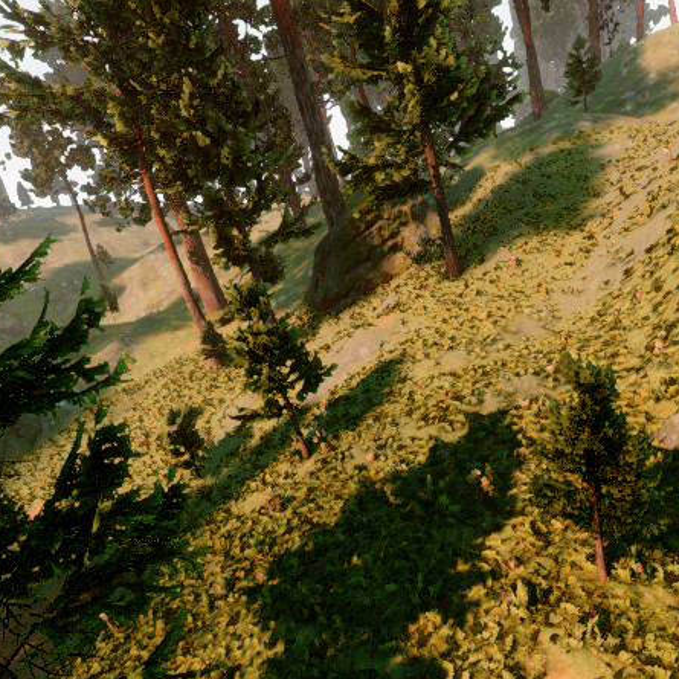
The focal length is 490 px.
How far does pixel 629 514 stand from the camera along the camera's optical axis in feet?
19.6

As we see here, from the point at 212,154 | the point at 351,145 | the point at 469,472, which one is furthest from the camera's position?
the point at 351,145

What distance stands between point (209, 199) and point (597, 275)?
19221 millimetres

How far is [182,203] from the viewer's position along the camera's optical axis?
41632 mm

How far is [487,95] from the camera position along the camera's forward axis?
74.8ft

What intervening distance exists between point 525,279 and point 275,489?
14.0 meters

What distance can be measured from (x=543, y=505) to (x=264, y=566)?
6.81 metres

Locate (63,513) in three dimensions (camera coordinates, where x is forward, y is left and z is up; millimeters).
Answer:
(5306, 2947, -1893)

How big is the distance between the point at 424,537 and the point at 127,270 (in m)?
66.5

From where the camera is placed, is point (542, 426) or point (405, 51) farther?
point (405, 51)

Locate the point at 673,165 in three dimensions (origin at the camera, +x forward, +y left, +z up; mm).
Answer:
(19919, -13766, 7059)

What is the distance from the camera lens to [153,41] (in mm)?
25839

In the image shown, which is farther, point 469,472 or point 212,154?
point 212,154

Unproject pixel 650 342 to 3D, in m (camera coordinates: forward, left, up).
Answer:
(13.02, -8.67, -0.12)

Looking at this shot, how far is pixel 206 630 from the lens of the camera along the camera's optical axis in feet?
35.3

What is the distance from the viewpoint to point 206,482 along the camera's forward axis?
74.4 feet

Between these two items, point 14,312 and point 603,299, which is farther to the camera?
point 14,312

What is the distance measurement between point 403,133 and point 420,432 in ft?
53.4

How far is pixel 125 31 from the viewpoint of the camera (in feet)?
103

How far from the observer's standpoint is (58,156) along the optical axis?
61773mm

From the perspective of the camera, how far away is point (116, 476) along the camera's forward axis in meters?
5.76

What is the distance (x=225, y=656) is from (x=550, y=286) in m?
17.7

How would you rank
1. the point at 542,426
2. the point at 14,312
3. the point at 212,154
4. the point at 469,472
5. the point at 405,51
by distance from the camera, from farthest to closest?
1. the point at 14,312
2. the point at 212,154
3. the point at 405,51
4. the point at 542,426
5. the point at 469,472
